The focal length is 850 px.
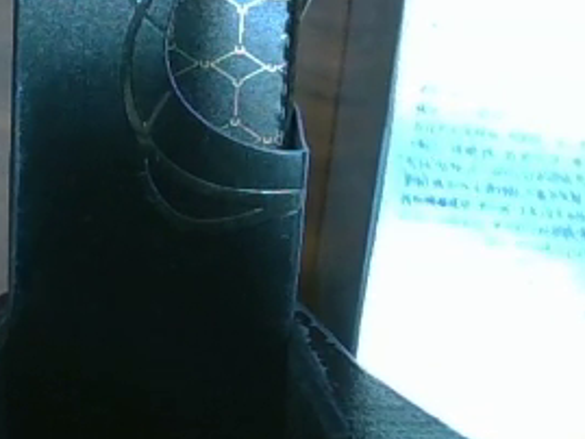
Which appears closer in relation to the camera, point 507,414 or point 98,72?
point 98,72

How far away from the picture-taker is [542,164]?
0.427 feet

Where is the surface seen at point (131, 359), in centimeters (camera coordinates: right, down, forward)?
(-2.3, 2.0, 11.8)

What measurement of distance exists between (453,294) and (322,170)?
43 millimetres

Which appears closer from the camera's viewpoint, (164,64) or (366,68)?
(164,64)

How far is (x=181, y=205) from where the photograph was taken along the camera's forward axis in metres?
0.12

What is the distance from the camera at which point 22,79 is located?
0.11 meters

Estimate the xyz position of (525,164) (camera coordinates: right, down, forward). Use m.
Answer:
(0.034, -0.008, 0.130)

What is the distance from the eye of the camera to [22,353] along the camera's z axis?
11.7 centimetres

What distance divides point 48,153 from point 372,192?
4.9cm

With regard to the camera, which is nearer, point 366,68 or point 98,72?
point 98,72

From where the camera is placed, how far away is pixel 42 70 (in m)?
0.11

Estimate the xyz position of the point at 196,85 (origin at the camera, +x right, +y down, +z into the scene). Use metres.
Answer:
(-0.013, -0.018, 0.112)

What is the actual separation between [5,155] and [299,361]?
0.246 feet

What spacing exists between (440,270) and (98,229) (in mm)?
51

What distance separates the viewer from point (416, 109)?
0.12m

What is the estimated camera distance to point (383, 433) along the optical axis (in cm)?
9.1

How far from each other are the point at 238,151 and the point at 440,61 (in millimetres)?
33

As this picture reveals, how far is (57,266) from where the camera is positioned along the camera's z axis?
0.377 feet

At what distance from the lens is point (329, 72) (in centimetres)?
16.1

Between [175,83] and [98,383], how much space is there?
0.142 ft
